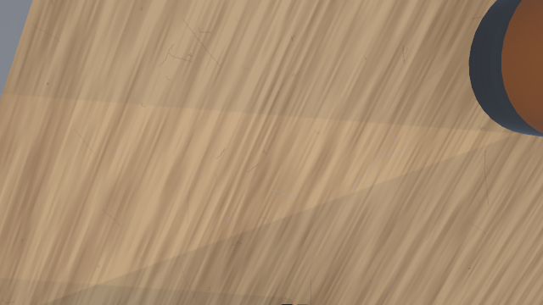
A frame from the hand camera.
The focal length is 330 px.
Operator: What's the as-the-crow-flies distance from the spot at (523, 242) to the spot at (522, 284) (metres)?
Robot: 0.017 meters
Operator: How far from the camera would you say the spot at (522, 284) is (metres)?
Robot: 0.122 meters
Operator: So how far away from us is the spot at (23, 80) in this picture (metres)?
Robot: 0.105 meters
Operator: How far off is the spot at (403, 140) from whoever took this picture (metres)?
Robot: 0.111 meters
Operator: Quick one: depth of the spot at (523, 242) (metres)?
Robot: 0.119 meters
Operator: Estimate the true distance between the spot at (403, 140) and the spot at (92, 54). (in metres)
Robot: 0.105 meters
